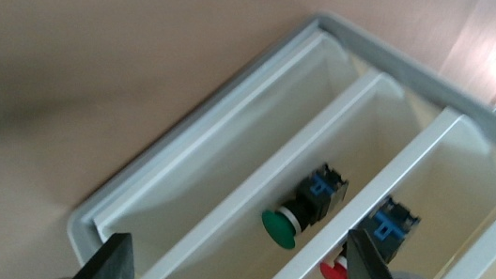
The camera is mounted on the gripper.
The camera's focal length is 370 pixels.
Distance of the green-capped button near (286, 226) from the gripper fingertips?
[1] 1.6 cm [2] 3.4 cm [3] 14.6 cm [4] 7.0 cm
Answer: [3]
State the lateral offset of the red-capped button near (336, 278) with respect to the gripper tips.
[1] right by 6.0 cm [2] left by 6.0 cm
Answer: [1]
how about the red-capped button near (336, 278), up or down from the tool axis in the gripper cam?
[1] up [2] down
Answer: [2]
fingertips to the red-capped button near (336, 278), forward component along the gripper's pointing direction only?
[1] 13.8 cm [2] 8.3 cm [3] 23.0 cm [4] 38.3 cm
Answer: [2]
